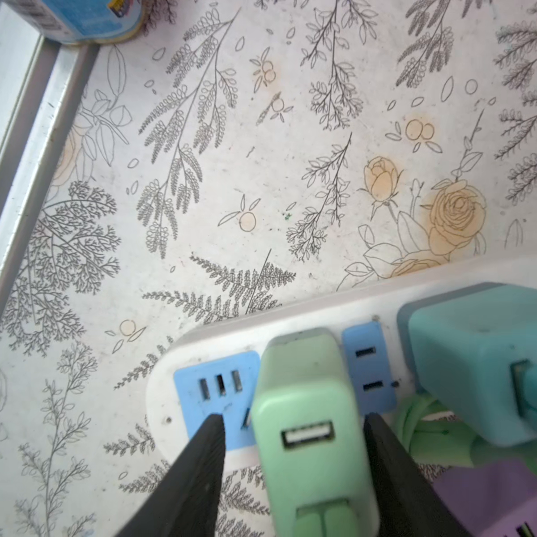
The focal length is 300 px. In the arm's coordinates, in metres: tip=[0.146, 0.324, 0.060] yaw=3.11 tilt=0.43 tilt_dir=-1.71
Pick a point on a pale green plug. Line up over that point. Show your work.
Pale green plug: at (309, 419)
Spot straight below the gripper: (288, 433)
Offset right in the picture ≈ 0.003 m
Offset up in the picture ≈ 0.017 m
Picture right, in the arm's axes = (cos(yaw), sin(yaw)) = (cos(3.11), sin(3.11)) = (-1.000, 0.032)
Picture up, in the arm's axes = (-sin(yaw), cos(yaw)) = (-0.032, -1.000)
Move = offset right * picture right + offset up * picture up = 0.003 * (-1.000, 0.032) + 0.017 * (-0.032, -1.000) = (-0.004, -0.017) m
New position = tip + move = (0.146, 0.324) + (-0.004, -0.017) = (0.142, 0.307) m
Length of the move = sqrt((-0.004)^2 + (-0.017)^2) = 0.017 m
Lined up to begin with (within 0.02 m)? 0.017 < 0.02, so yes
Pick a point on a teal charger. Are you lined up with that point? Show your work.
Teal charger: at (509, 362)
Spot straight below the gripper: (288, 433)
Offset right in the picture ≈ 0.048 m
Offset up in the picture ≈ 0.031 m
Picture right, in the arm's axes = (cos(yaw), sin(yaw)) = (cos(3.11), sin(3.11)) = (-1.000, 0.032)
Picture up, in the arm's axes = (-sin(yaw), cos(yaw)) = (-0.032, -1.000)
Move = offset right * picture right + offset up * picture up = 0.048 * (-1.000, 0.032) + 0.031 * (-0.032, -1.000) = (-0.049, -0.029) m
New position = tip + move = (0.146, 0.324) + (-0.049, -0.029) = (0.097, 0.295) m
Length of the move = sqrt((-0.049)^2 + (-0.029)^2) = 0.057 m
Lined up (within 0.02 m)? 0.057 >= 0.02, so no
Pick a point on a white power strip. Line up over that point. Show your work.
White power strip: at (379, 297)
Spot straight below the gripper: (288, 433)
Offset right in the picture ≈ 0.036 m
Offset up in the picture ≈ 0.037 m
Picture right, in the arm's axes = (cos(yaw), sin(yaw)) = (cos(3.11), sin(3.11)) = (-1.000, 0.032)
Picture up, in the arm's axes = (-sin(yaw), cos(yaw)) = (-0.032, -1.000)
Move = offset right * picture right + offset up * picture up = 0.036 * (-1.000, 0.032) + 0.037 * (-0.032, -1.000) = (-0.037, -0.036) m
New position = tip + move = (0.146, 0.324) + (-0.037, -0.036) = (0.109, 0.288) m
Length of the move = sqrt((-0.037)^2 + (-0.036)^2) = 0.052 m
Lined up to begin with (within 0.02 m)? 0.052 >= 0.02, so no
